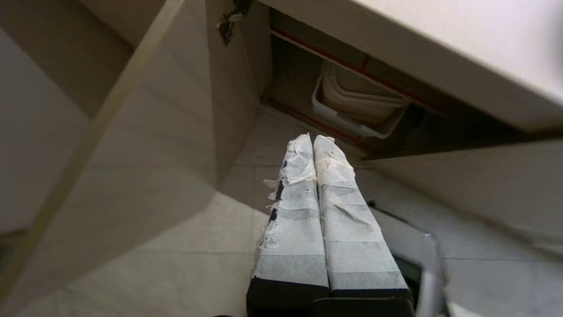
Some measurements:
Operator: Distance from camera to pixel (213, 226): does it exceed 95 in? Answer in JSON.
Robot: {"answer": false}
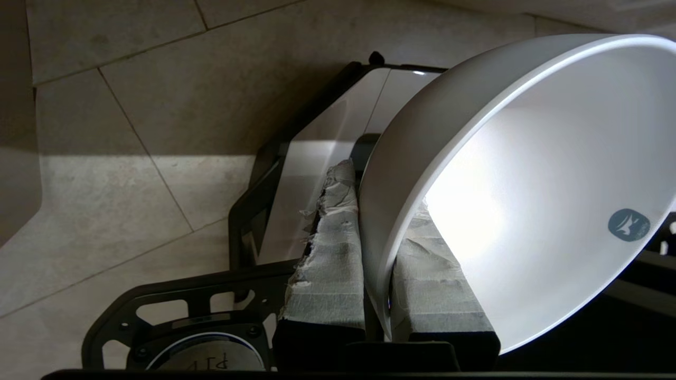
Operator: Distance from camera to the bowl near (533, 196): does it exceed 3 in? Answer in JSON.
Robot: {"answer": true}
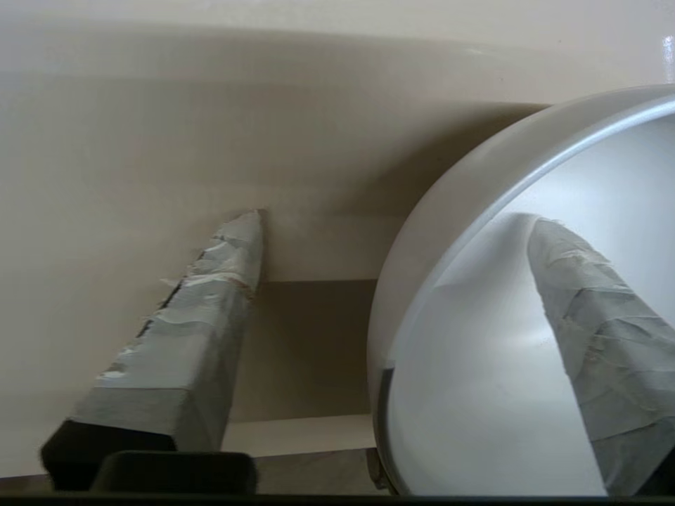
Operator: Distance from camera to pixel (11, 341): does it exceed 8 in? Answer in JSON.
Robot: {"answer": false}
